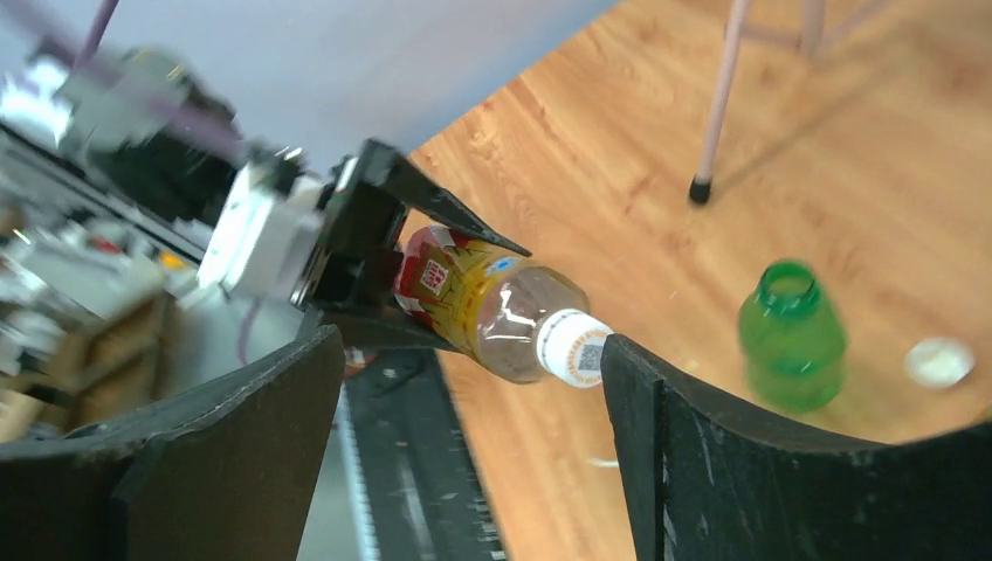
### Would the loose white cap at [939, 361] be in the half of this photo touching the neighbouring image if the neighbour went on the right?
Yes.

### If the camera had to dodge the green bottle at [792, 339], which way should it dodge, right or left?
Left.

